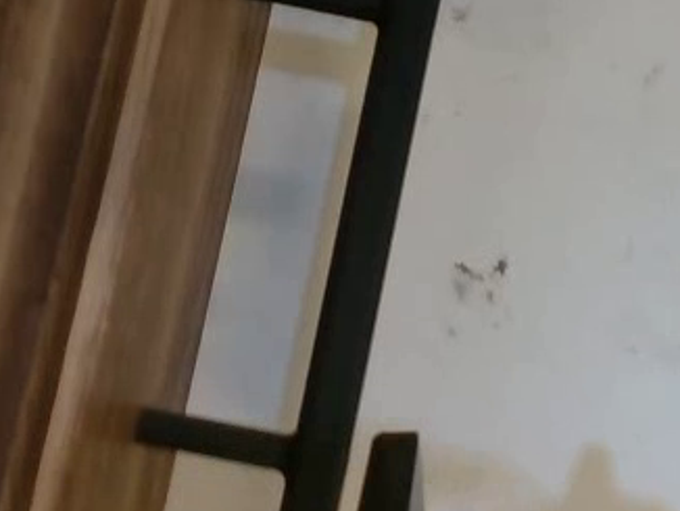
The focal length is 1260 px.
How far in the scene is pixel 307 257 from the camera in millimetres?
405

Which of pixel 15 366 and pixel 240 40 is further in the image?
pixel 240 40

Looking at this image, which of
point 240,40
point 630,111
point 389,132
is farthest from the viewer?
point 630,111

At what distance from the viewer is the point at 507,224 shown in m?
0.400

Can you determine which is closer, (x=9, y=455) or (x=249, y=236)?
(x=9, y=455)

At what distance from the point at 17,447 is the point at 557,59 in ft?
0.713

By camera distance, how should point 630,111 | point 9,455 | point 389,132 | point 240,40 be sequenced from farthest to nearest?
point 630,111, point 240,40, point 389,132, point 9,455

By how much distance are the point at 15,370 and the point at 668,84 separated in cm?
22.9

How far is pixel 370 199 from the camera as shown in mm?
339

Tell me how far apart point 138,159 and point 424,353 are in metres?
0.137

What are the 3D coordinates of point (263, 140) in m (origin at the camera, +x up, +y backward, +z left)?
(0.037, -0.412, 0.024)

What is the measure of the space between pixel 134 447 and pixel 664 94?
7.78 inches

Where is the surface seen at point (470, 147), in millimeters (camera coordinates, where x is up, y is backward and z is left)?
(35, -404, -42)

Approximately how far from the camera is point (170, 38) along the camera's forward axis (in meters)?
0.300

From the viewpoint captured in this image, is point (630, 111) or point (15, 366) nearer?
point (15, 366)

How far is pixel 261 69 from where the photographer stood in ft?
1.362

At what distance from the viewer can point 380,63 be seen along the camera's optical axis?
34.0 centimetres

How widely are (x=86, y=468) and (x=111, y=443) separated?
17 mm

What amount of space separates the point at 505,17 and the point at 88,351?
0.192 meters

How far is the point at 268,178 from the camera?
41.0 centimetres

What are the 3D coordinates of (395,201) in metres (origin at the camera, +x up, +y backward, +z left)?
(0.015, -0.340, -0.015)

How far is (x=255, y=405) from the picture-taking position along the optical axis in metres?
0.400

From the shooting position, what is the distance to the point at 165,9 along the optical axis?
0.296m
